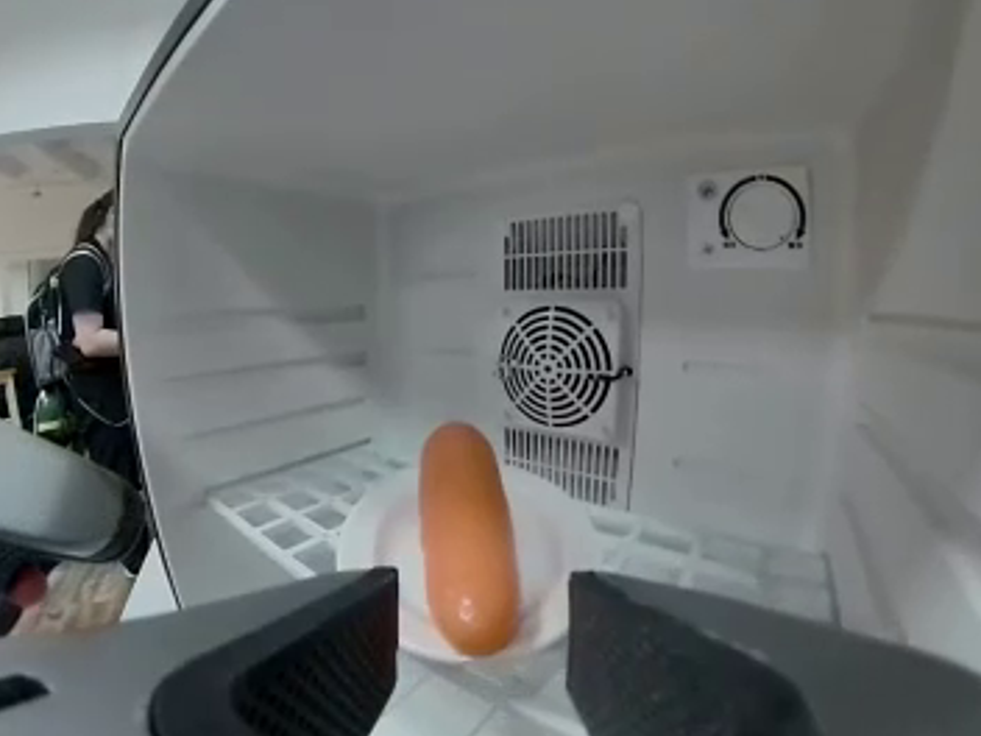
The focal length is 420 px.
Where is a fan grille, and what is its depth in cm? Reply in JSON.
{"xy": [558, 369], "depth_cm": 27.8}
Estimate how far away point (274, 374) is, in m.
0.300
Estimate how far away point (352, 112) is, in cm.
19.6
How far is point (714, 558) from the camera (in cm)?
18.9
